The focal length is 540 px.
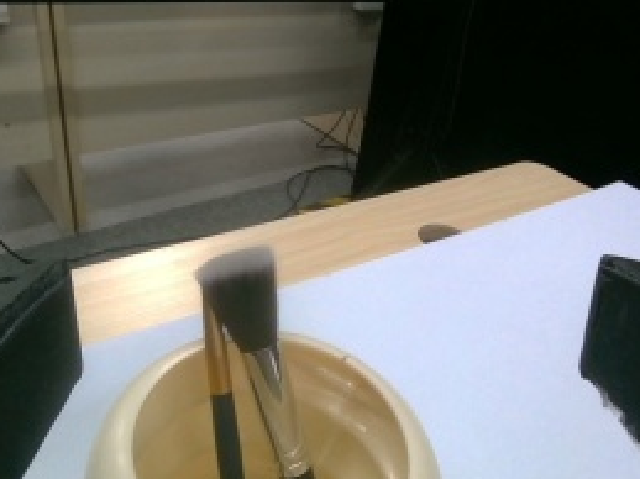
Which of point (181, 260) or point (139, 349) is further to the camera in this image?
point (181, 260)

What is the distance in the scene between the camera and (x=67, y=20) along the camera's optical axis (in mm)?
1186

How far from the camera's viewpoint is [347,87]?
6.098 feet

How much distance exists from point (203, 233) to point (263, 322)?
148.6 cm

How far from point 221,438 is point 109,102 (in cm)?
135.0

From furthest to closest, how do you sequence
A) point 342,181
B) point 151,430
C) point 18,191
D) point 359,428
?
point 342,181, point 18,191, point 359,428, point 151,430

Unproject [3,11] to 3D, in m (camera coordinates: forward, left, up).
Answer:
(1.072, 0.666, 0.482)

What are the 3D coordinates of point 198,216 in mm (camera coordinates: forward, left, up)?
(1685, 388, 75)

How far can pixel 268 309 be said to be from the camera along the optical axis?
168 millimetres

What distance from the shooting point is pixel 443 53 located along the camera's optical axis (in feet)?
4.539

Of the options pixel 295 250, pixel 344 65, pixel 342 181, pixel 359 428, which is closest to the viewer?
pixel 359 428

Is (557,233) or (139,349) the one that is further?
(557,233)

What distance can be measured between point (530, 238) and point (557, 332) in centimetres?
12.3

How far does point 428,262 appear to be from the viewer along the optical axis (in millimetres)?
420

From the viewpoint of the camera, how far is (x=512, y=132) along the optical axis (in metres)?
1.359

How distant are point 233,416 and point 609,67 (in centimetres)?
119.5

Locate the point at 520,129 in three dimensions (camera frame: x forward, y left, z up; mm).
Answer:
(1337, -479, 265)

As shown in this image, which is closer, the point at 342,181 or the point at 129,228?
the point at 129,228

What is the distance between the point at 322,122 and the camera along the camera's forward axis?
2.052 meters

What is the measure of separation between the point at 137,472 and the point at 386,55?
132.0 cm

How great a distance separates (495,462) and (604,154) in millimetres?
1055

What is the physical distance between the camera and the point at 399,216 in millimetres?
514

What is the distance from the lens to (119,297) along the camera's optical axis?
1.181 ft
